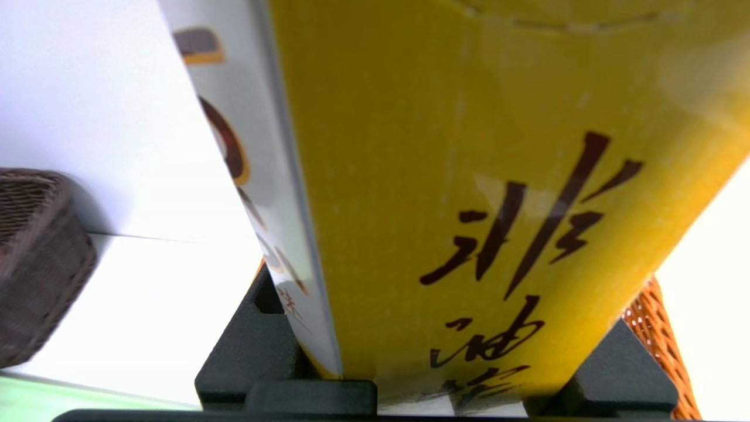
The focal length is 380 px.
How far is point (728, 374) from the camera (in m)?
0.308
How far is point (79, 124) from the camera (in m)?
0.316
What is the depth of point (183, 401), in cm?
32.4
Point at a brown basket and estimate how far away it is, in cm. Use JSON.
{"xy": [48, 254], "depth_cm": 35.0}
